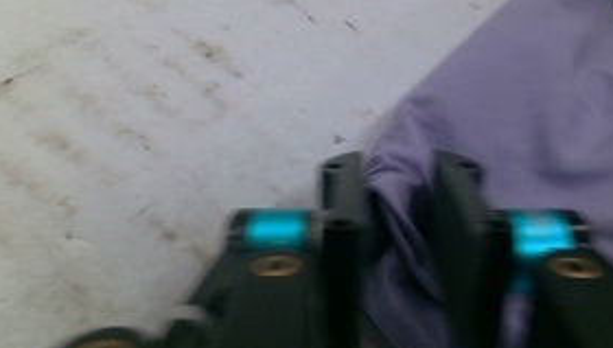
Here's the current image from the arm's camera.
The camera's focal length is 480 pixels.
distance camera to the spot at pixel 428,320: 8.9 centimeters
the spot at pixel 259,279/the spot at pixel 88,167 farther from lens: The spot at pixel 88,167
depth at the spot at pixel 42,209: 10.5 centimeters
